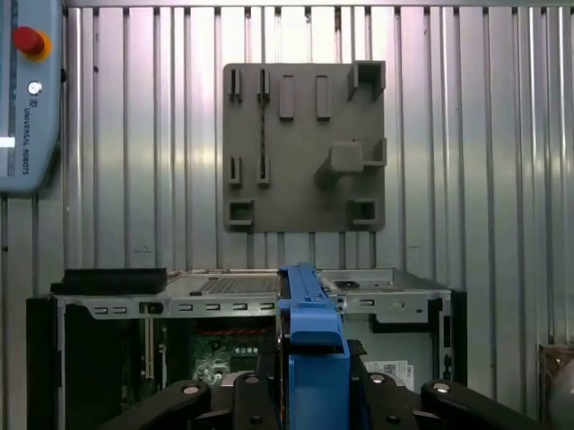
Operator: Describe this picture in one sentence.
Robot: A gripper with a blue part in the middle is in front of an open computer case, with a grey plastic fixture with slots and brackets beyond it and part of a Universal Robots control pendant at the upper left.
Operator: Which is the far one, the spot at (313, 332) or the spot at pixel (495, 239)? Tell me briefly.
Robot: The spot at pixel (495, 239).
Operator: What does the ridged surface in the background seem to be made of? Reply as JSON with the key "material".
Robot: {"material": "metal"}
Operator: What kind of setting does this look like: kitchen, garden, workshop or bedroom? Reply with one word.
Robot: Workshop
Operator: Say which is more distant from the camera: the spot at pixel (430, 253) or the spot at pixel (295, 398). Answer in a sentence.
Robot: The spot at pixel (430, 253) is more distant.
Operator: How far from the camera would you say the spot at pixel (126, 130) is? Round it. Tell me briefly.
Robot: Around 47 cm.
